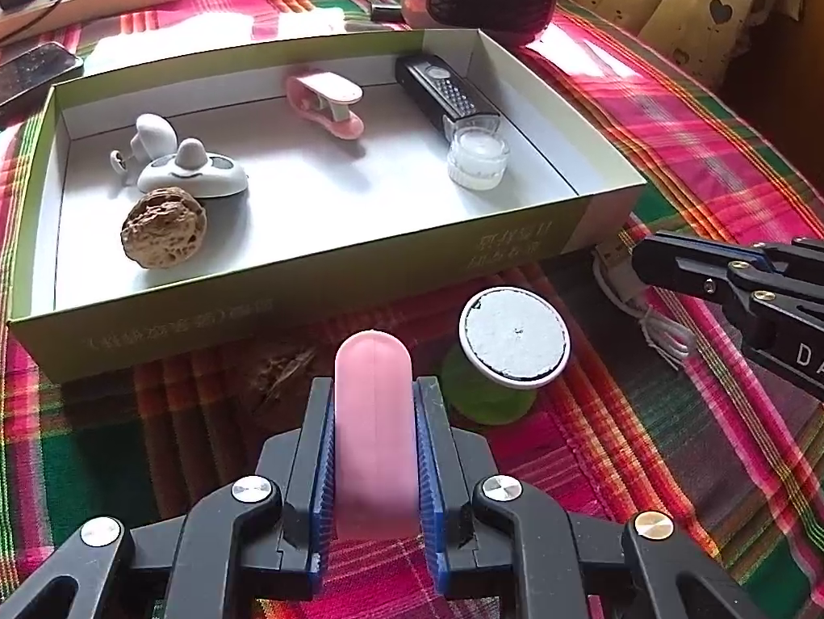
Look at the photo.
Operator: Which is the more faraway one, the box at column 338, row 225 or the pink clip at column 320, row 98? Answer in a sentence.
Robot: Of the pair the box at column 338, row 225 and the pink clip at column 320, row 98, the one farther out is the pink clip.
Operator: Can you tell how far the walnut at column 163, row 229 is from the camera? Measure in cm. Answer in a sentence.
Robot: From the viewpoint of this photo, the walnut at column 163, row 229 is 15 centimeters away.
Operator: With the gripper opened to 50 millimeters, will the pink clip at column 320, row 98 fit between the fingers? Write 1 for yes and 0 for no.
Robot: 1
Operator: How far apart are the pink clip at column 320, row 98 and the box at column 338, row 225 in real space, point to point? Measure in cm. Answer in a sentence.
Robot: The pink clip at column 320, row 98 and the box at column 338, row 225 are 8 centimeters apart.
